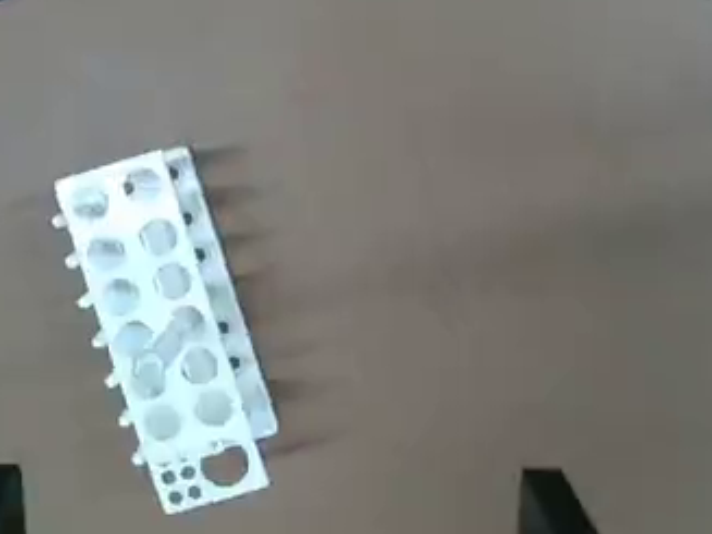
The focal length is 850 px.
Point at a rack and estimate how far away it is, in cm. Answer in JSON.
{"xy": [162, 323], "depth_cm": 52.5}
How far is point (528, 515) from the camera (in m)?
0.131
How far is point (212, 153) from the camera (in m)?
0.606
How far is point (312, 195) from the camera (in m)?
0.607
